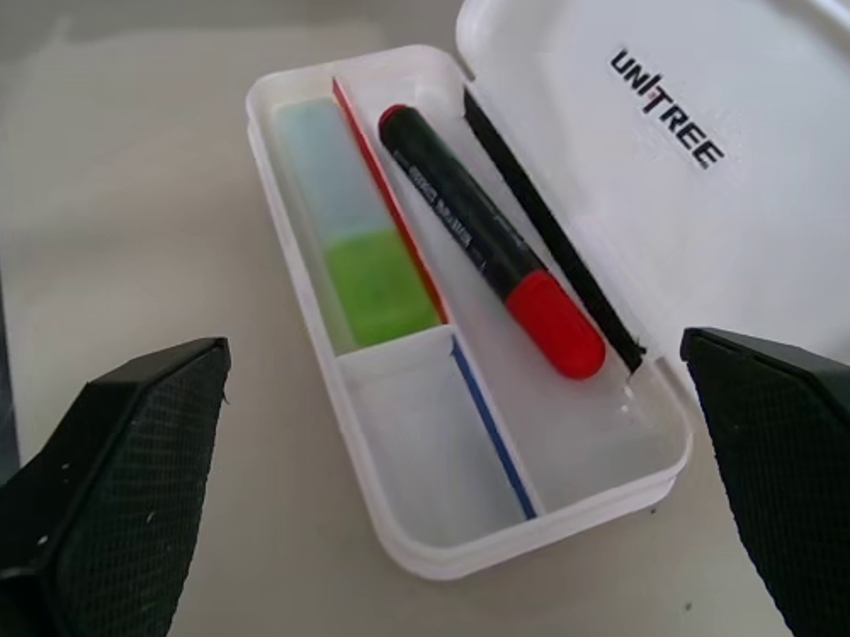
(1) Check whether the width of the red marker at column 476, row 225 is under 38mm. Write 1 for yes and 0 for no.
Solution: 1
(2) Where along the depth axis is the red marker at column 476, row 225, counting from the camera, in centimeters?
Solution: 22.3cm
